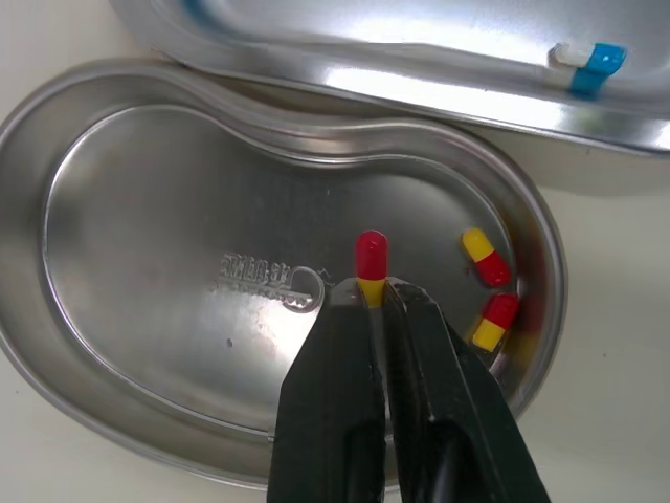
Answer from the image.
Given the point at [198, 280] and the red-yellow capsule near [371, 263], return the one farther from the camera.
point at [198, 280]
